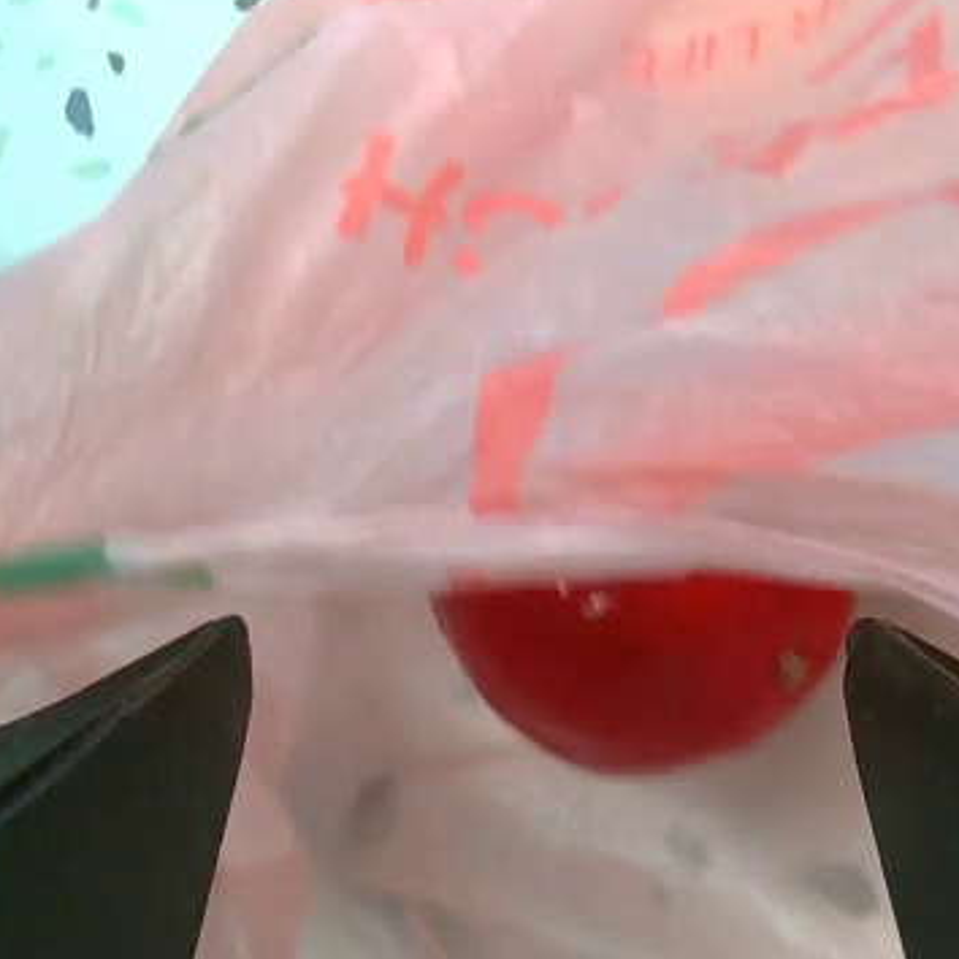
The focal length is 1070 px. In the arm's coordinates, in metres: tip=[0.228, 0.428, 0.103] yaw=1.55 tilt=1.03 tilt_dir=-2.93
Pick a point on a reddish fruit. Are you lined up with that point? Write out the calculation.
Reddish fruit: at (632, 678)
Going straight down, the gripper lands at: (602, 647)
Error right in the image ≈ 0.004 m
Error up in the image ≈ -0.005 m
Image right, in the arm's axes = (cos(yaw), sin(yaw)) = (cos(1.55), sin(1.55)) = (0.021, 1.000)
Image up, in the arm's axes = (-sin(yaw), cos(yaw)) = (-1.000, 0.021)
Move = error right × image right + error up × image up = 0.004 × (0.021, 1.000) + (-0.005) × (-1.000, 0.021) = (0.005, 0.004) m
New position = tip + move = (0.228, 0.428) + (0.005, 0.004) = (0.233, 0.432) m
Distance to move = √(0.005² + 0.004²) = 0.006 m
Lined up (within 0.02 m)? 0.006 < 0.02, so yes
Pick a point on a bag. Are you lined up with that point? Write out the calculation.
Bag: at (898, 231)
Going straight down, the gripper lands at: (602, 647)
Error right in the image ≈ 0.046 m
Error up in the image ≈ 0.080 m
Image right, in the arm's axes = (cos(yaw), sin(yaw)) = (cos(1.55), sin(1.55)) = (0.021, 1.000)
Image up, in the arm's axes = (-sin(yaw), cos(yaw)) = (-1.000, 0.021)
Move = error right × image right + error up × image up = 0.046 × (0.021, 1.000) + 0.080 × (-1.000, 0.021) = (-0.079, 0.048) m
New position = tip + move = (0.228, 0.428) + (-0.079, 0.048) = (0.149, 0.476) m
Distance to move = √((-0.079)² + 0.048²) = 0.092 m
Lined up (within 0.02 m)? 0.092 ≥ 0.02, so no
